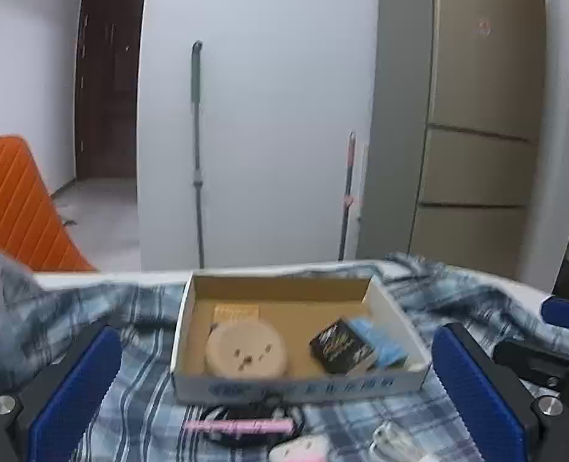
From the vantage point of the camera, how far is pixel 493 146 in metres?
1.11

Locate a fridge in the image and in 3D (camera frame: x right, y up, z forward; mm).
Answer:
(460, 98), at (555, 410, 1032)

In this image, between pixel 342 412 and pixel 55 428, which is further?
pixel 342 412

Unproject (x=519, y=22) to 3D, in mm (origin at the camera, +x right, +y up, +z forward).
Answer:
(822, 710, 959)

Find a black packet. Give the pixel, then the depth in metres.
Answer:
(338, 345), 0.369 metres

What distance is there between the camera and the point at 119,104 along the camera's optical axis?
360.2cm

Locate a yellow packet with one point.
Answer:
[235, 313]

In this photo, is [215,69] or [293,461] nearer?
[293,461]

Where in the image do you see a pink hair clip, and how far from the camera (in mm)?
(239,426), 266 mm

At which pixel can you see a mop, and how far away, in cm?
[196,147], 140.6 cm

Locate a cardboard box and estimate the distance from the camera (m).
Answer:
[295, 385], 0.307 m

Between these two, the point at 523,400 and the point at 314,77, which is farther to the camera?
the point at 314,77

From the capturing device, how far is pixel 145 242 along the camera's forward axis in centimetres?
151.6

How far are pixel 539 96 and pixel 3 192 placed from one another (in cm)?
170.8

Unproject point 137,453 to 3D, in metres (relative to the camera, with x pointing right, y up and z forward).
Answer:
(-0.113, -0.175, 0.239)

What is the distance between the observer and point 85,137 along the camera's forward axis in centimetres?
365.3

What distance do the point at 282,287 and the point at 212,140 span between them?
107.6cm

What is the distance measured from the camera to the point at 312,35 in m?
1.35

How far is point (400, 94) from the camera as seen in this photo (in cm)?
122.6

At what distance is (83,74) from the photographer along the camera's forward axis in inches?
134.50

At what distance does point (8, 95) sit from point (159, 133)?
1.83 metres

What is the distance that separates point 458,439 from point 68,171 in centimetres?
418.9

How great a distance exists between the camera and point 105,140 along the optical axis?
371.0cm
